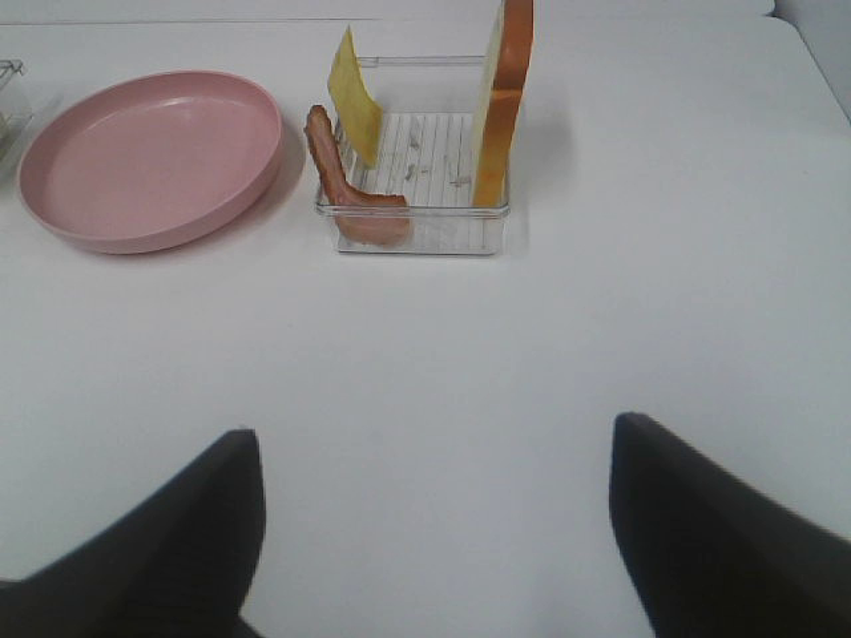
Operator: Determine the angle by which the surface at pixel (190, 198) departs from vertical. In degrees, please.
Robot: 89
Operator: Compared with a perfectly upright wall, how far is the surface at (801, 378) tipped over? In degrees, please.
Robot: 90
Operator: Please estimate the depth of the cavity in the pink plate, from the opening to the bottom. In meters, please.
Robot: 0.024
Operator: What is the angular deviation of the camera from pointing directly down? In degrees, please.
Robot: 38
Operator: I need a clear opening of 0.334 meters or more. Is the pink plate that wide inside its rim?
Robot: no
